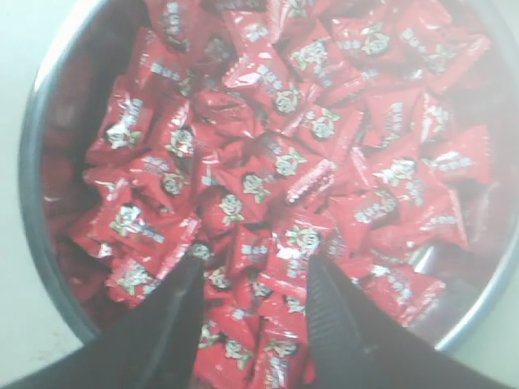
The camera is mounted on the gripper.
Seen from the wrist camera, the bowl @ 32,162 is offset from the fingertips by 95 millimetres left.
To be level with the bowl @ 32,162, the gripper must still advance 63 millimetres.
